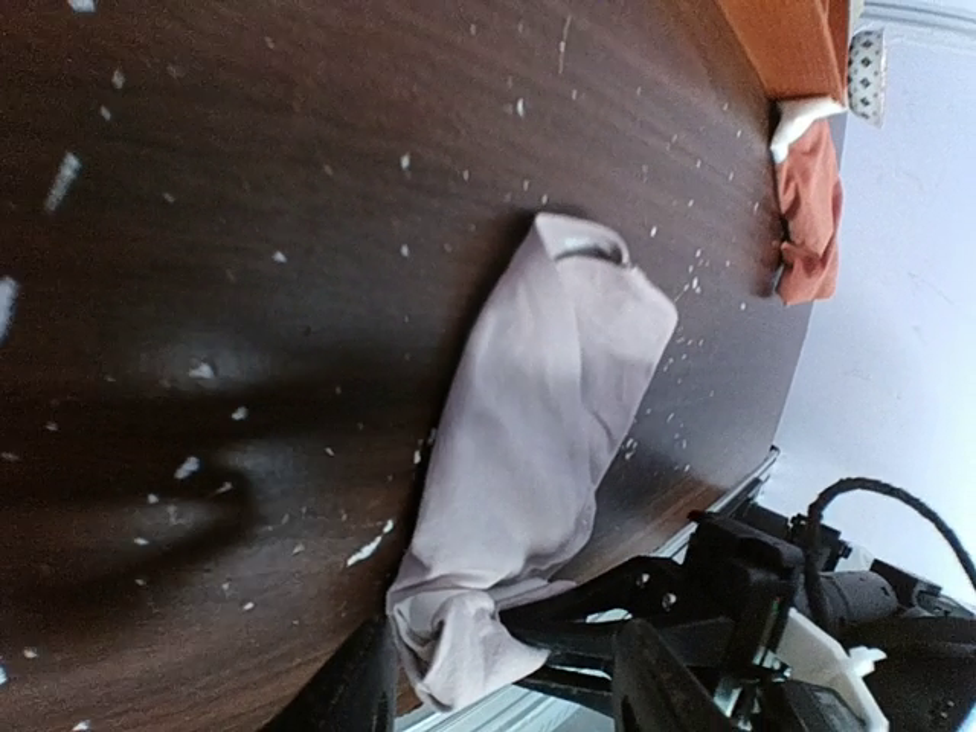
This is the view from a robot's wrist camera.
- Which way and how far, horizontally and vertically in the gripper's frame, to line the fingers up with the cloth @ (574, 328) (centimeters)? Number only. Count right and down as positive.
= 1.9, -3.7
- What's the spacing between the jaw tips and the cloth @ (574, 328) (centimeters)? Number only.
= 9.3
